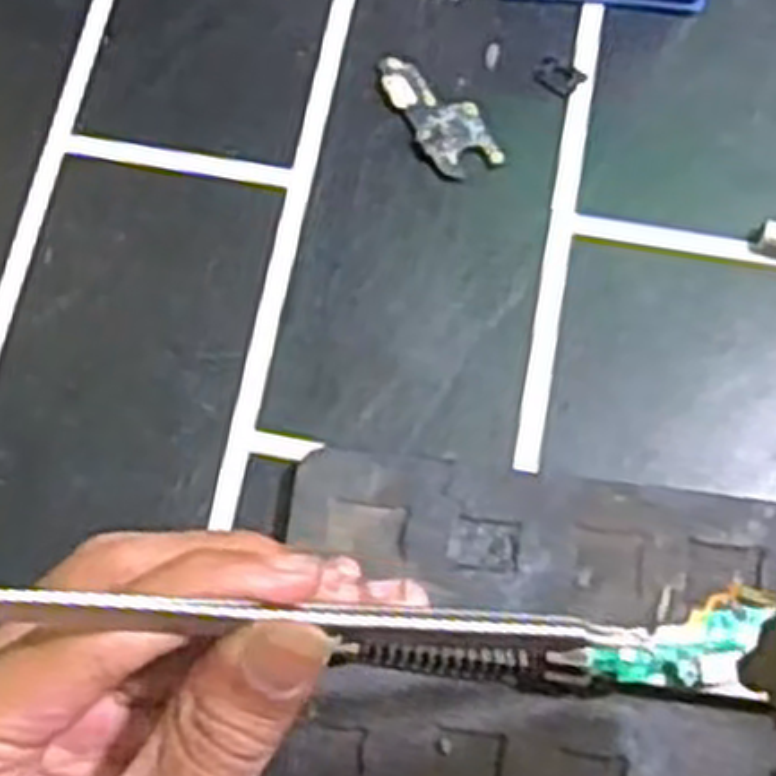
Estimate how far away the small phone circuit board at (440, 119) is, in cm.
37.7
